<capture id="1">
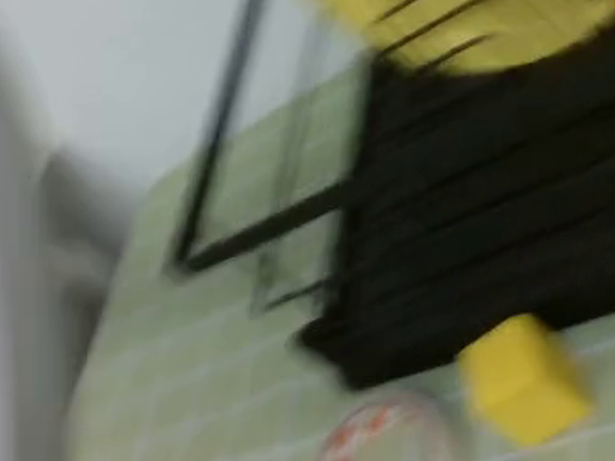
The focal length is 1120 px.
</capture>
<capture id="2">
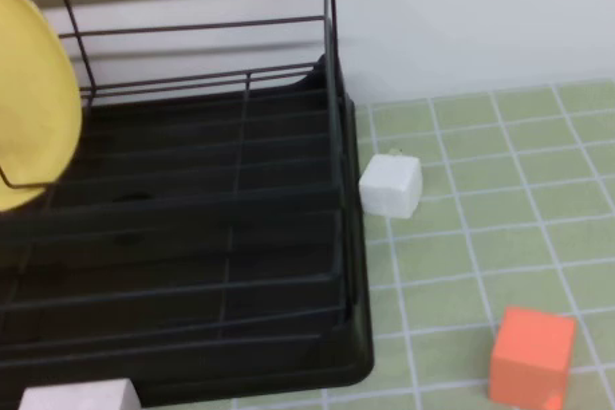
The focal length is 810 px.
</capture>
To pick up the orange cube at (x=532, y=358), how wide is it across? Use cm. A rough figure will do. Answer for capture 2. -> 4 centimeters
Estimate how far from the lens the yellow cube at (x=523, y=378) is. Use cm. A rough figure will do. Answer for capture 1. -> 48 centimeters
